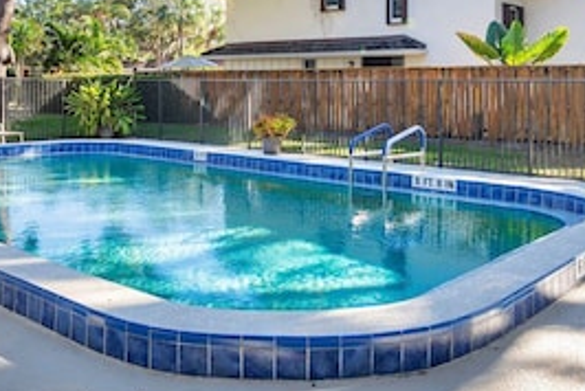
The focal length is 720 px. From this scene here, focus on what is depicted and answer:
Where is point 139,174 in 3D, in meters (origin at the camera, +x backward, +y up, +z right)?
(-12.94, 0.41, -2.75)

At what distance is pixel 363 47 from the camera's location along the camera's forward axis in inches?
851

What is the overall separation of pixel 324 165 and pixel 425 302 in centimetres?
774

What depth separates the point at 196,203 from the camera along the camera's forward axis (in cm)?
1022

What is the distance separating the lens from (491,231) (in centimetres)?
840

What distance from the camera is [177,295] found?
611cm

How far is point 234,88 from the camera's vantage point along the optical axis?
18190 mm

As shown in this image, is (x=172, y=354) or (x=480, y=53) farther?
(x=480, y=53)

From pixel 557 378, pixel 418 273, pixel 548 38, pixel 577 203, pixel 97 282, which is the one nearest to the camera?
pixel 557 378

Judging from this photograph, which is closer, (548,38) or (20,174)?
(20,174)

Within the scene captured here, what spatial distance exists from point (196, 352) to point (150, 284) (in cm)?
265

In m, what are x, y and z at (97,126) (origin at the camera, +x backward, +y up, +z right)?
(-18.07, 1.79, -4.94)

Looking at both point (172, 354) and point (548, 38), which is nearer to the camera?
point (172, 354)

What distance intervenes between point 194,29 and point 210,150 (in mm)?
38552

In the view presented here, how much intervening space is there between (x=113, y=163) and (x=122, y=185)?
9.23 feet

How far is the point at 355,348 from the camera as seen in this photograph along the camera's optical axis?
3802 millimetres

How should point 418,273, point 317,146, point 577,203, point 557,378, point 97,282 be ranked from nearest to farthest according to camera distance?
1. point 557,378
2. point 97,282
3. point 418,273
4. point 577,203
5. point 317,146

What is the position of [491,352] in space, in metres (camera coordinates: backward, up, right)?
(-4.13, -0.85, 1.10)

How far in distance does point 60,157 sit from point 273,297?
1035 centimetres

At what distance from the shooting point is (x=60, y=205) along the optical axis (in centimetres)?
999

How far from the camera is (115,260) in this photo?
7173 mm

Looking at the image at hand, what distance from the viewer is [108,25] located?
5180cm

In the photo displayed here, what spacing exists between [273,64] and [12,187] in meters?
13.8
